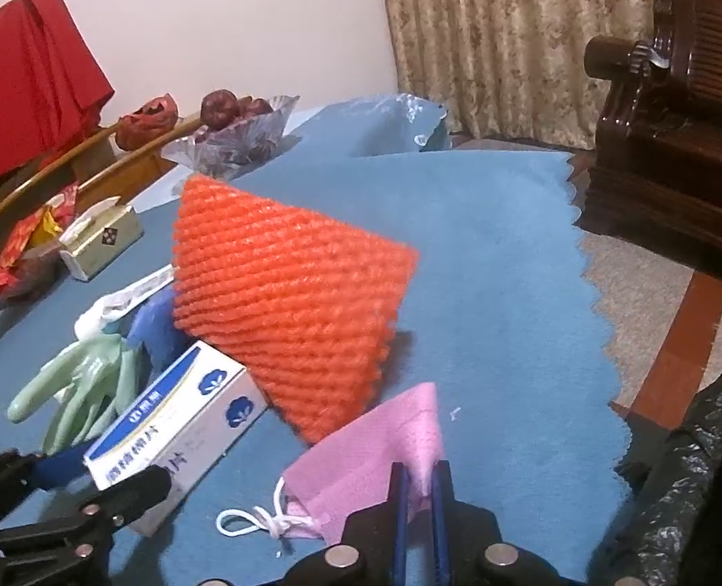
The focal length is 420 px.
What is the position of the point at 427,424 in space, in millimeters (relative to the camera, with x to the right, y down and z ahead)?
(20, 40, 124)

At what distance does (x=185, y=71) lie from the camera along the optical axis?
1.59 metres

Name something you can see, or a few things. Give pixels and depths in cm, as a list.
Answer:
- dark wooden armchair (718, 127): 101.4 cm
- pink cloth pouch (364, 454): 12.8 cm

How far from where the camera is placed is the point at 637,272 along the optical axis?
0.98 m

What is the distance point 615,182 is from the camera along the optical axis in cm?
104.1

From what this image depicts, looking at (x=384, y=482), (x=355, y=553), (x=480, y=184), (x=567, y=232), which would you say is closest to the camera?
(x=355, y=553)

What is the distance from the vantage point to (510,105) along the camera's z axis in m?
2.01

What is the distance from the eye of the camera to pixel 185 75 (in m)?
1.59

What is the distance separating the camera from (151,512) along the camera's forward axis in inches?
6.72

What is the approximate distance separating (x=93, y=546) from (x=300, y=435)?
4.60 inches

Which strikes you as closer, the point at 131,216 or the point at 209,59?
the point at 131,216

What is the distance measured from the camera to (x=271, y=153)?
71.4 centimetres

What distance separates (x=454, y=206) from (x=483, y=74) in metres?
2.08

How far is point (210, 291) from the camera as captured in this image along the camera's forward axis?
207 millimetres

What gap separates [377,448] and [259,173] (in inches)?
22.41

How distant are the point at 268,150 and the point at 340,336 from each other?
610 mm

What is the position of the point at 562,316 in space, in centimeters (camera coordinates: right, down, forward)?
(11.7, 1.1, 22.6)
